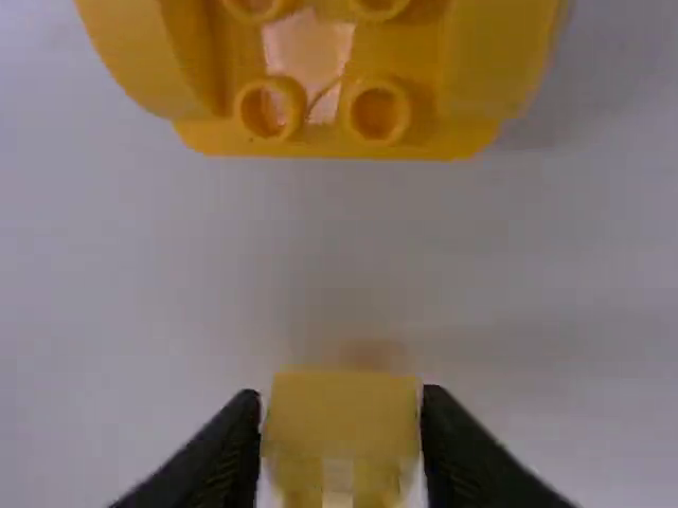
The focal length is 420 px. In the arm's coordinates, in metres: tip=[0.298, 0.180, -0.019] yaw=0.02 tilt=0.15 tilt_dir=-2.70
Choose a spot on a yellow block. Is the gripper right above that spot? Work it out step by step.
Yellow block: at (341, 429)
Going straight down, the gripper lands at: (343, 411)
Error right in the picture: about 0.001 m
Error up in the picture: about 0.005 m (as if seen from straight overhead; perspective puts the point's pixel below the landing spot)
Picture right, in the arm's axes = (cos(yaw), sin(yaw)) = (cos(0.02), sin(0.02)) = (1.000, 0.020)
Picture up, in the arm's axes = (-sin(yaw), cos(yaw)) = (-0.020, 1.000)
Move = error right * picture right + error up * picture up = 0.001 * (1.000, 0.020) + 0.005 * (-0.020, 1.000) = (0.001, 0.005) m
New position = tip + move = (0.298, 0.180) + (0.001, 0.005) = (0.299, 0.185) m
Distance to move = sqrt(0.001^2 + 0.005^2) = 0.005 m
Lined up (within 0.02 m)? 0.005 < 0.02, so yes
